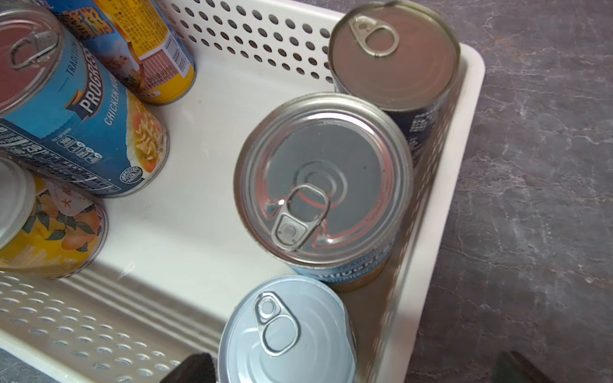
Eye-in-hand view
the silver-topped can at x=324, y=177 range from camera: 14.9 cm.
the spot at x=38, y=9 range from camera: 22.3 cm.
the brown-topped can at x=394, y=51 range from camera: 16.8 cm.
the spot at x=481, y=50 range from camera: 28.8 cm.
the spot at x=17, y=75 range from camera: 20.9 cm.
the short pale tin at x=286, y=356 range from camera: 16.4 cm.
